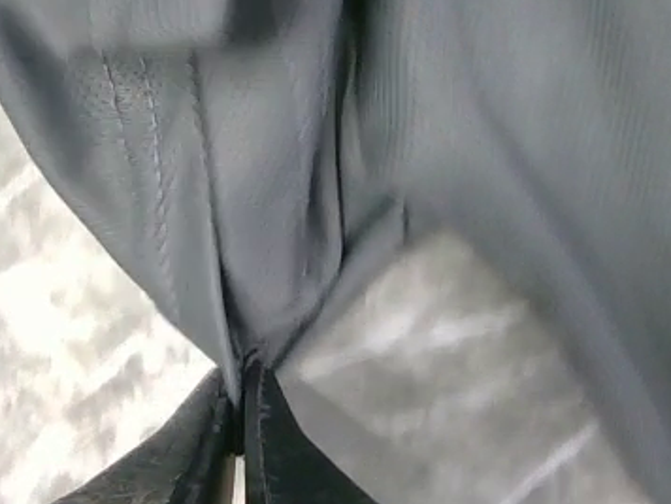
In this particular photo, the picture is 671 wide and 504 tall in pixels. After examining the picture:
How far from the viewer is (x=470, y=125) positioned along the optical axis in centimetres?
13.7

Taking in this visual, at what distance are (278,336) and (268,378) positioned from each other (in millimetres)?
13

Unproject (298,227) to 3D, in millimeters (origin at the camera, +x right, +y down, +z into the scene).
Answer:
(-7, -4, 140)

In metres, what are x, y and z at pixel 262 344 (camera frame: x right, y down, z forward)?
(-0.015, 0.018, 0.146)

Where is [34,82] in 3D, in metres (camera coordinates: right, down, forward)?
(-0.059, -0.033, 0.141)

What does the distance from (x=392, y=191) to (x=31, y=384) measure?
0.09 metres

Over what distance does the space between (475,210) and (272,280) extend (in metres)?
0.04

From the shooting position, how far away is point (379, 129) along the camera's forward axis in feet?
0.46

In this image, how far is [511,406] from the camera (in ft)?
0.49

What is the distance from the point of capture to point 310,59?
13.4cm

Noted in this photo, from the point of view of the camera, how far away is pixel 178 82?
138 mm

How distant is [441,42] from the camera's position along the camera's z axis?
135 millimetres

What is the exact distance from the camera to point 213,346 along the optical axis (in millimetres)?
147

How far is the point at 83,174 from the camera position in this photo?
0.474ft

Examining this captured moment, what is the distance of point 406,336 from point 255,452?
0.188ft

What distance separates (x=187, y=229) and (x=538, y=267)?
0.07 metres

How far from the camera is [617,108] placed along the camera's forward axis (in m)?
0.14
